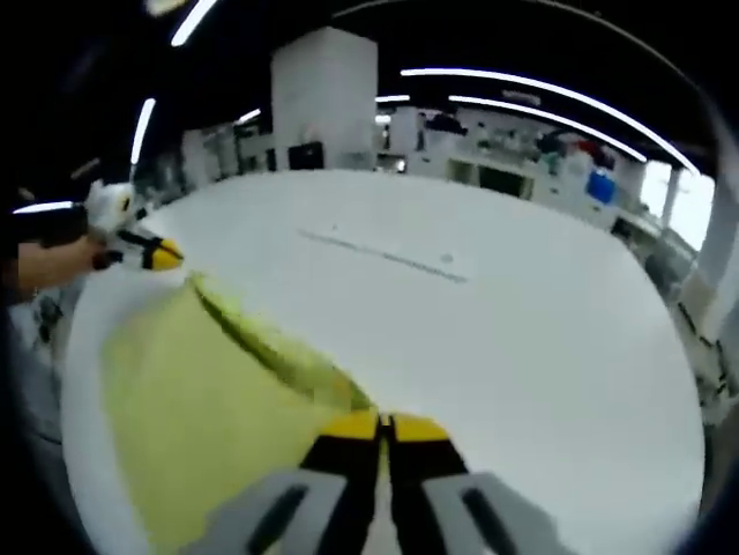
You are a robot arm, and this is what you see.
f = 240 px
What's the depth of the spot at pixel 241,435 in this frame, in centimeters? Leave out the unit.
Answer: 12.4
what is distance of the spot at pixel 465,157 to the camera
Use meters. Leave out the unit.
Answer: 1.884
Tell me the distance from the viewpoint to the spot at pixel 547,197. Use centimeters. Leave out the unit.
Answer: 153.8
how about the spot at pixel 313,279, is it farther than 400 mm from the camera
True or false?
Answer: False
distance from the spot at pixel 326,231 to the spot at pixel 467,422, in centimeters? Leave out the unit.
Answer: 36.5
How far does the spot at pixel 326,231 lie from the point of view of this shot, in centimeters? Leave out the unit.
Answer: 40.7
